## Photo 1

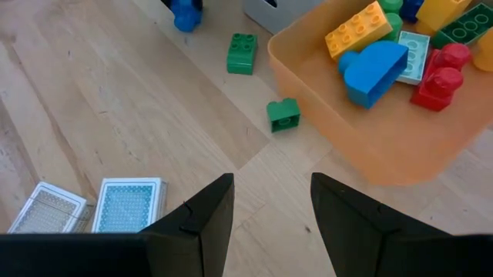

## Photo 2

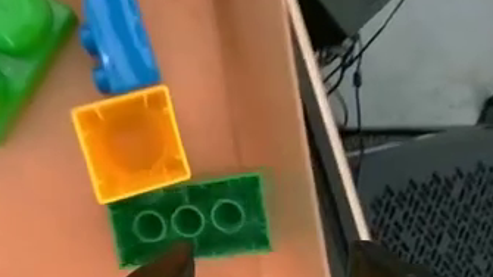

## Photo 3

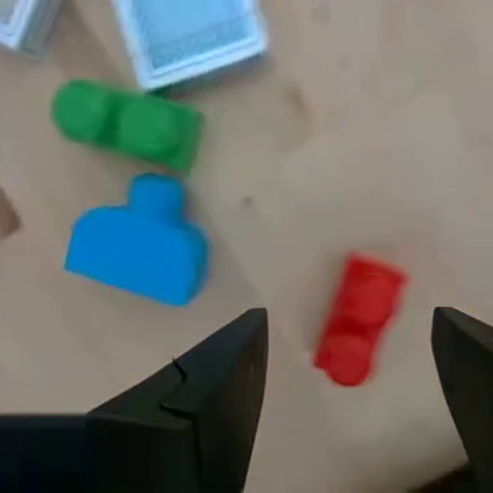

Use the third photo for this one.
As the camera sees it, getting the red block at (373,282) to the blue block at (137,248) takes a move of 4.5 in to the left, 0.7 in up and 0.2 in back.
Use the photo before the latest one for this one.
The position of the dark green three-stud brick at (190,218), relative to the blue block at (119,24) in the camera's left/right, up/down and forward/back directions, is 0.9 in to the right, 2.8 in down and 1.1 in forward.
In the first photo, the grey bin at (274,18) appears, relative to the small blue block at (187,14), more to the right.
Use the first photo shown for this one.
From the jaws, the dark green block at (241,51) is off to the left as seen in the photo.
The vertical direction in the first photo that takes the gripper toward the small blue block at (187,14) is up.
